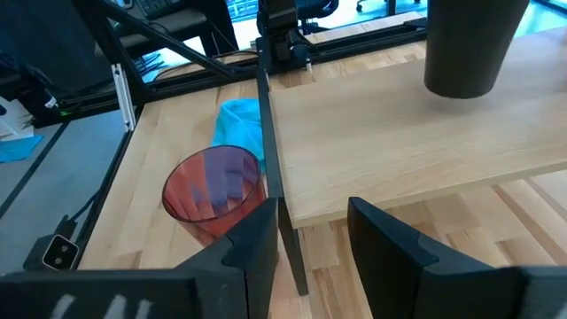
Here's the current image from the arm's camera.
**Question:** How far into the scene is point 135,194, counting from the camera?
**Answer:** 49.3 cm

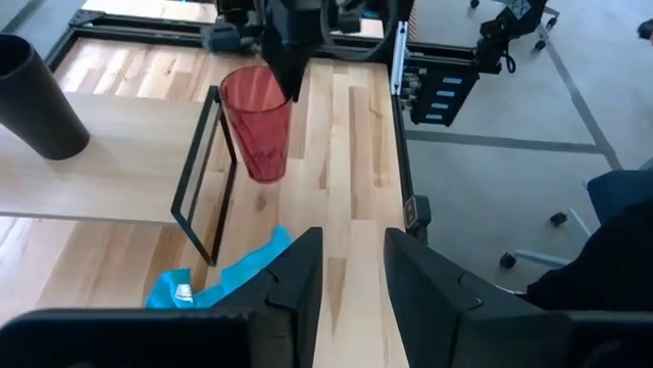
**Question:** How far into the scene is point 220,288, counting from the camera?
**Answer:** 47.7 cm

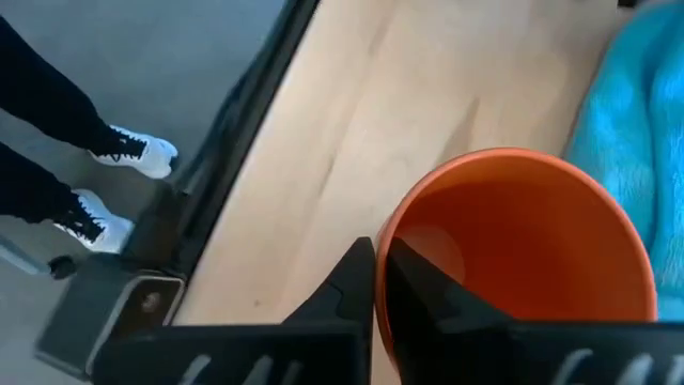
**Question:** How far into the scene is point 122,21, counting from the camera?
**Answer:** 125.5 cm

